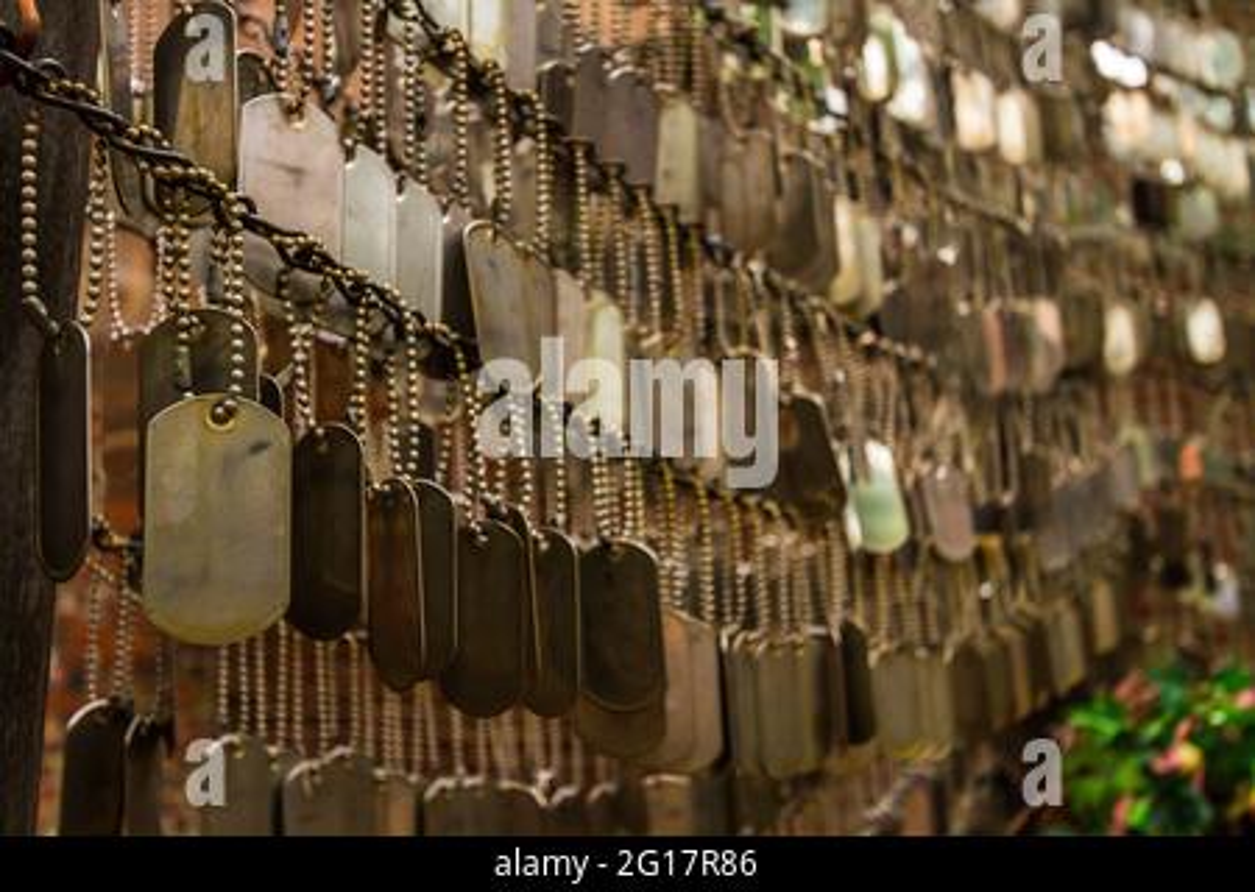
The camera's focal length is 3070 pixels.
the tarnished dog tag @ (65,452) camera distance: 609 millimetres
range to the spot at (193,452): 627 millimetres
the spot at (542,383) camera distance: 802 millimetres
